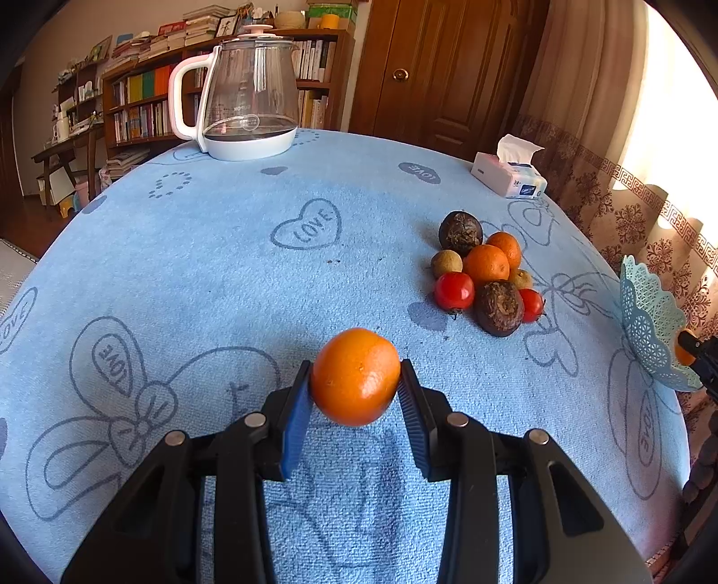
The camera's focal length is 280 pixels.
* **the spot at <373, 381> depth (from camera):** 97 mm
* **farthest of the spot at <389, 181> and the spot at <516, 192>:** the spot at <516, 192>
* **more remote of the spot at <156, 144> and the spot at <217, 181>:** the spot at <156, 144>
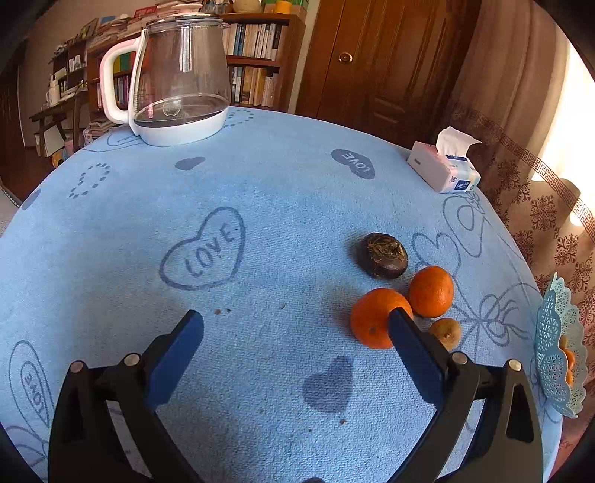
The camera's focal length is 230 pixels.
* **the spot at <142, 278> depth (from camera):** 132 mm
* **farthest of the spot at <365, 352> and the spot at <195, 205>:** the spot at <195, 205>
* **more remote of the spot at <191, 287> and the spot at <156, 202>:** the spot at <156, 202>
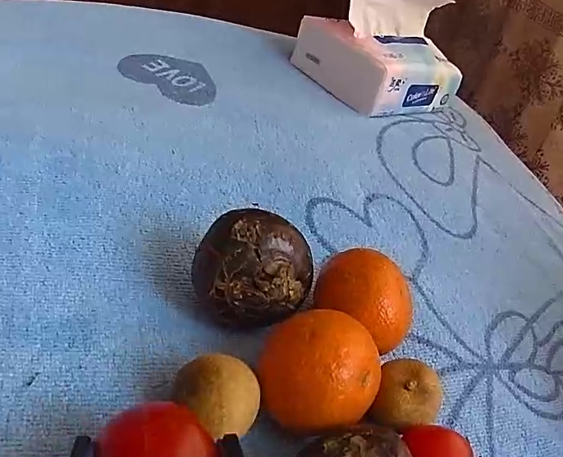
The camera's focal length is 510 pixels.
* **the spot at <69, 171> depth (from camera):** 207 mm
* **farthest of the spot at <222, 377> and the spot at <387, 143>:** the spot at <387, 143>
* **more remote of the spot at <562, 163> and the spot at <501, 248>:** the spot at <562, 163>
